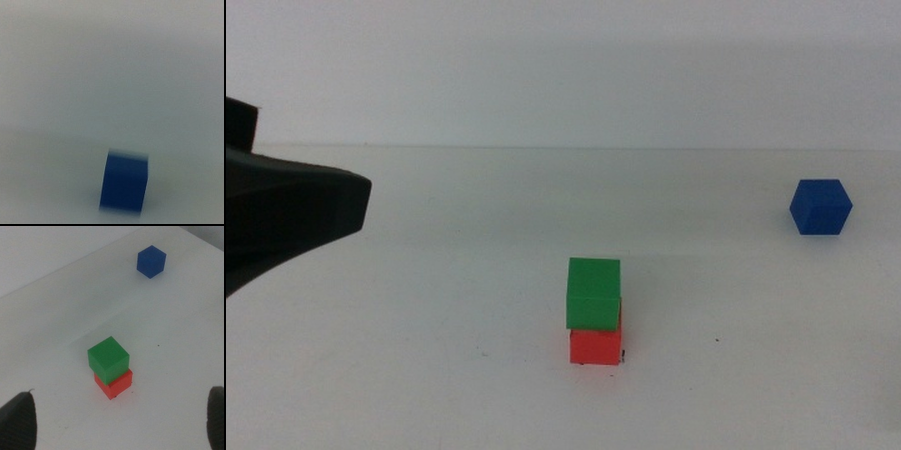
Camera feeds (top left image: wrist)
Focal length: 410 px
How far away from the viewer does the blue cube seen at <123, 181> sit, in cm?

47 centimetres

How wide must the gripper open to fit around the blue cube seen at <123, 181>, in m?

0.05 metres

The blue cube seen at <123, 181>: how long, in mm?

71 millimetres

